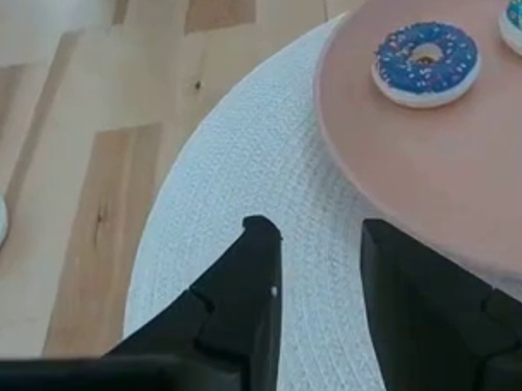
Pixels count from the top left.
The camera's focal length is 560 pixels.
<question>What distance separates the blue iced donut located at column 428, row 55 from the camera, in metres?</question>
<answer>Approx. 0.262 m.</answer>
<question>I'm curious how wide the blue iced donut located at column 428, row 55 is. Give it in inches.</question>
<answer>Approx. 1.9 in.</answer>
